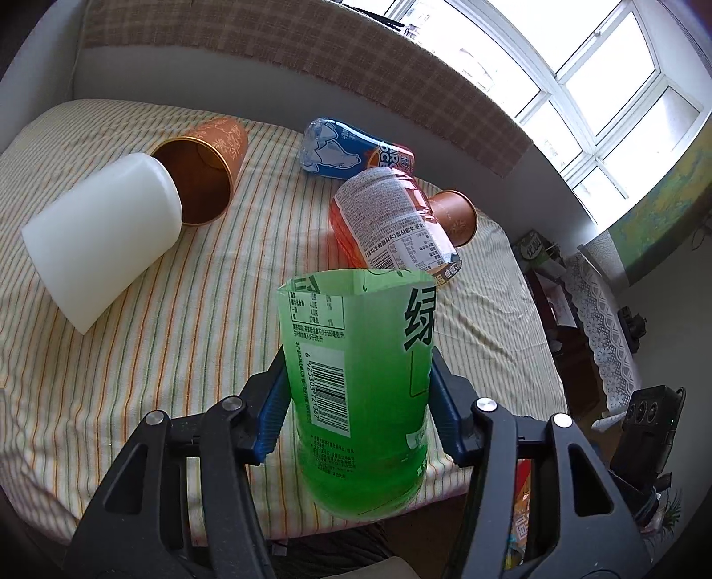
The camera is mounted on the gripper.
[INFO] farther from lens, the green cup at pixel (x=356, y=339) or the spot at (x=197, y=408): spot at (x=197, y=408)
[INFO] more distant of the striped tablecloth at pixel (x=200, y=339) / the blue-label cup at pixel (x=352, y=149): blue-label cup
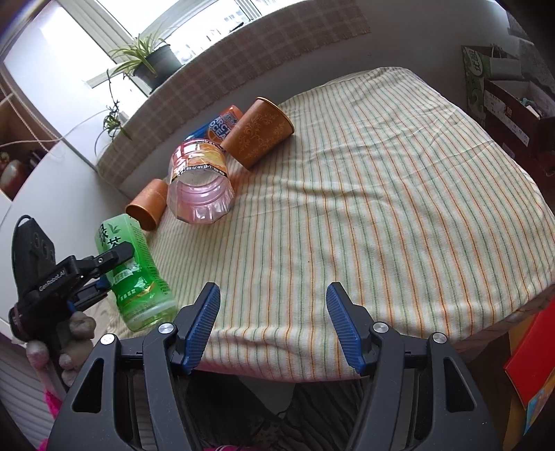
[INFO] farther from lens, the spot at (x=382, y=378) or the green cup at pixel (x=134, y=274): green cup at pixel (x=134, y=274)
[INFO] more distant of the spot at (x=162, y=175) / the spot at (x=280, y=307): spot at (x=162, y=175)
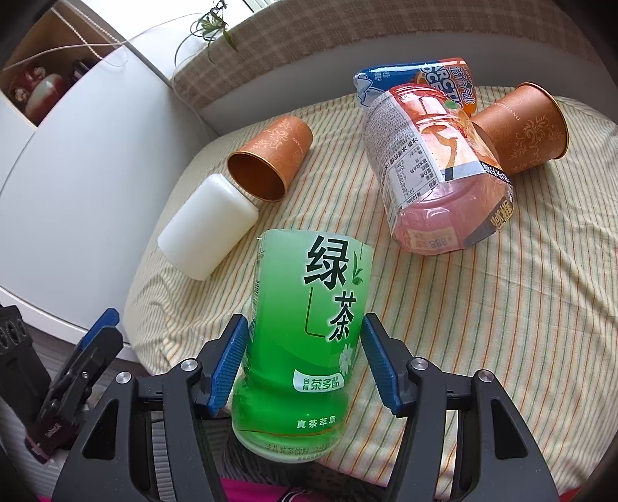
[INFO] farther from lens, the pink bottle at pixel (x=437, y=174) or the white cup at pixel (x=209, y=228): white cup
[INFO] more distant of the green cup at pixel (x=305, y=340) / the spot at (x=300, y=146): spot at (x=300, y=146)
